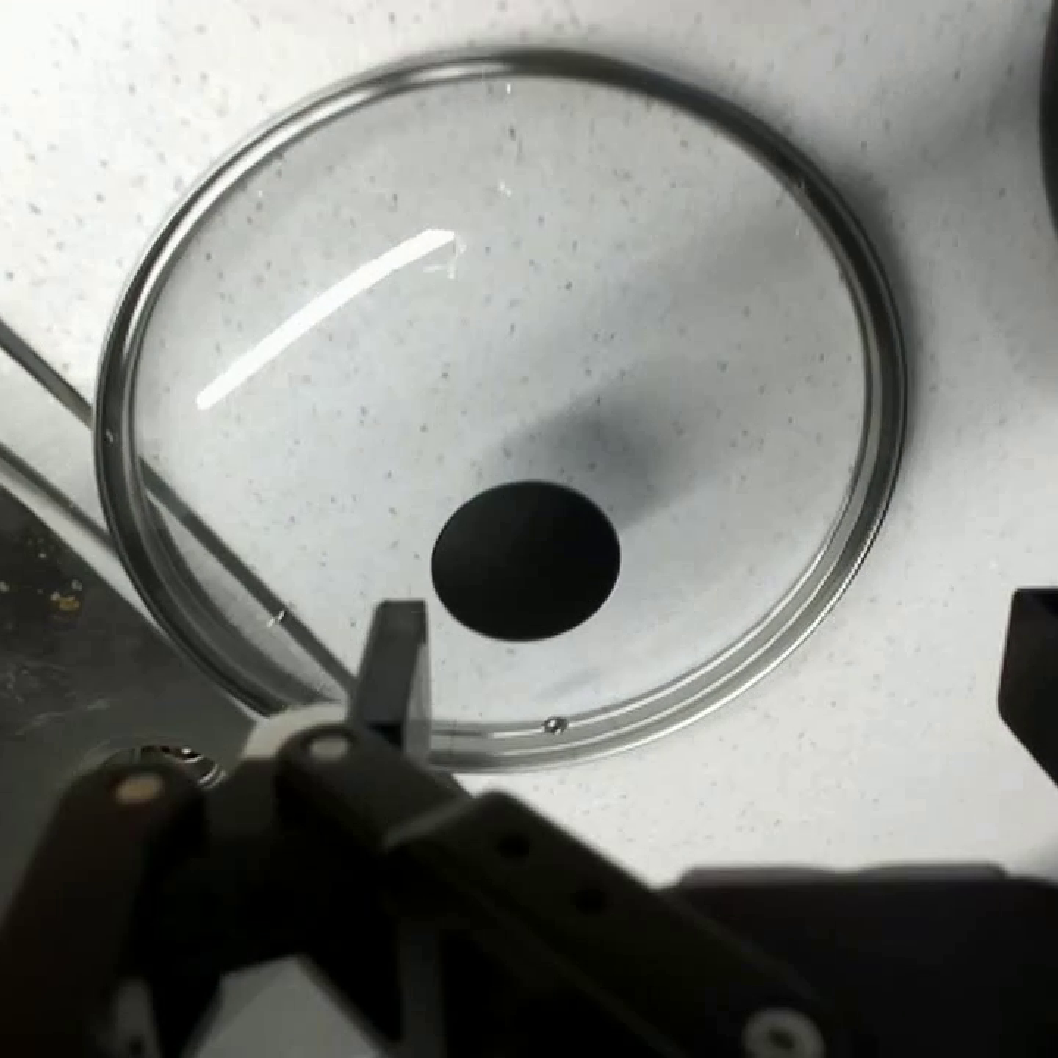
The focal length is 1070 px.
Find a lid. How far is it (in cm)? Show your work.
Location: (501, 384)
Edge pixels: (126, 292), (878, 516)
Size in pixels = √((878 - 126)² + (516 - 292)²) = 785 px
Real size ≈ 27.4 cm
Depth = focal length · real size / size in pixels = 1070 · 27.4 / 785 = 37.3 cm
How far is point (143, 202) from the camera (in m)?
0.327
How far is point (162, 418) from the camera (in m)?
0.366
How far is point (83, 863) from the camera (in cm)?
9.4
